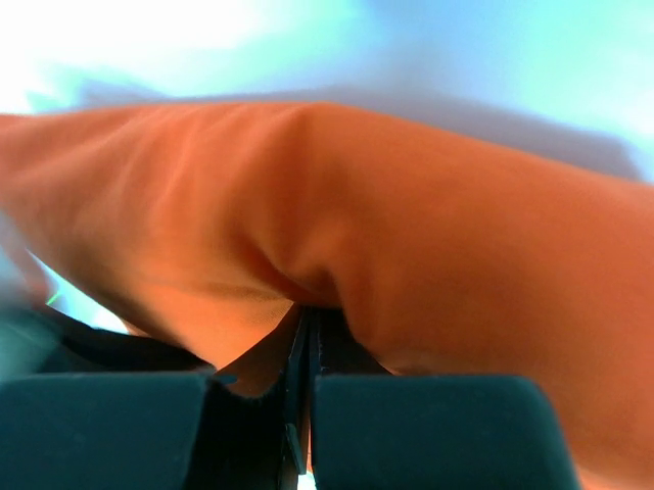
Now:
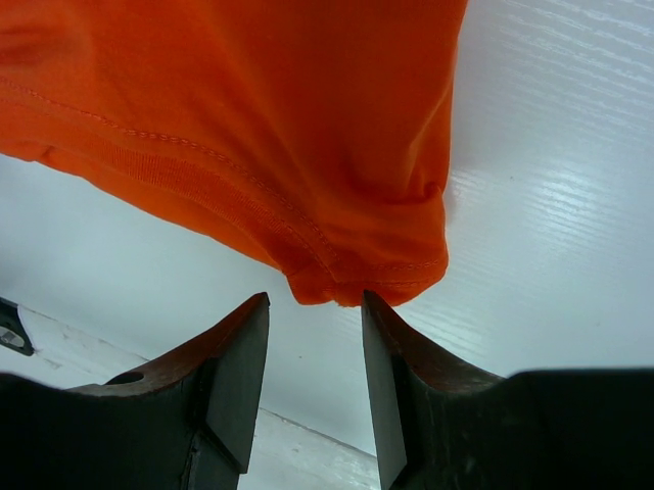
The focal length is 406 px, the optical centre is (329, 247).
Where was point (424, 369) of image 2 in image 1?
on the gripper
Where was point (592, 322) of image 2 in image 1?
out of view
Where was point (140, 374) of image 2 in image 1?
on the gripper
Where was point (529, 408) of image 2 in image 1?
on the gripper
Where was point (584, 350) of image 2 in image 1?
out of view
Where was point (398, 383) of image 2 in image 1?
on the gripper
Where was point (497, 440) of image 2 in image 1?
on the gripper
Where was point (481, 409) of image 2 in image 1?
on the gripper
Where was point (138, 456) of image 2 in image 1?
on the gripper
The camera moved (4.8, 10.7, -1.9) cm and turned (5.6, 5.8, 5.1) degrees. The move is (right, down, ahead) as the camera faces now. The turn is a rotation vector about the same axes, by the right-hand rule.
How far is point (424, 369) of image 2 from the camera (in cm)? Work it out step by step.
Match in image 1: it moves with the camera, so can't triangulate
Depth by eye ≈ 7.8 cm
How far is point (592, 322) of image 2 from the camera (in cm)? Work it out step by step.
Match in image 1: out of view, so can't triangulate
Depth by eye ≈ 18.8 cm
